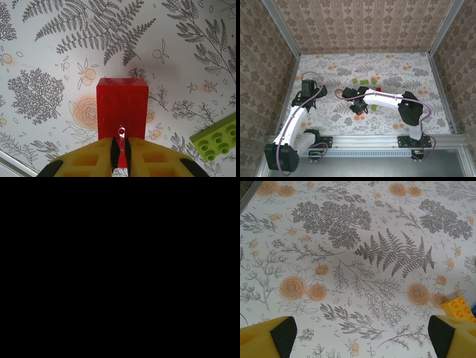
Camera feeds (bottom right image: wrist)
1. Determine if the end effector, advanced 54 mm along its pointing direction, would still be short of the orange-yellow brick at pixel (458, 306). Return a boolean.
True
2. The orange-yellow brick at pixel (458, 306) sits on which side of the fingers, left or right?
right
